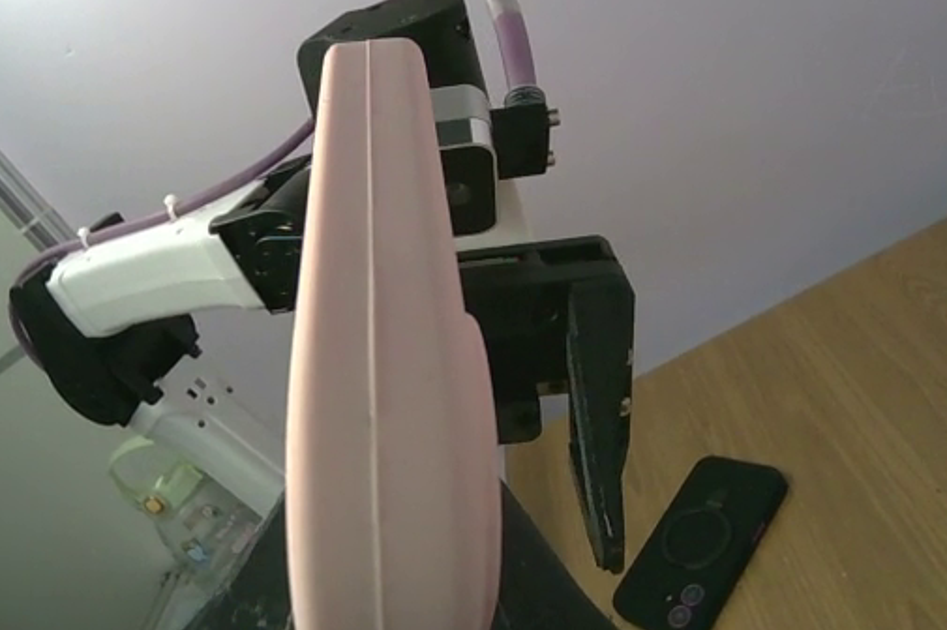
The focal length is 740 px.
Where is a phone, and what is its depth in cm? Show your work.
Pixel: (676, 587)
Edge pixels: (660, 521), (744, 568)
Size in pixels = sqrt((744 - 660)**2 + (568 - 521)**2) = 96 px
Actual size ~ 7.0 cm
Depth = focal length * actual size / size in pixels = 740 * 7.0 / 96 = 54.0 cm
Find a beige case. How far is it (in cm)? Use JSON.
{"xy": [392, 464], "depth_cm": 5.0}
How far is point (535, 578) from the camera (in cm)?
6.1
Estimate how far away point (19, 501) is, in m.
1.039
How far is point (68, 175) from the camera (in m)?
0.803
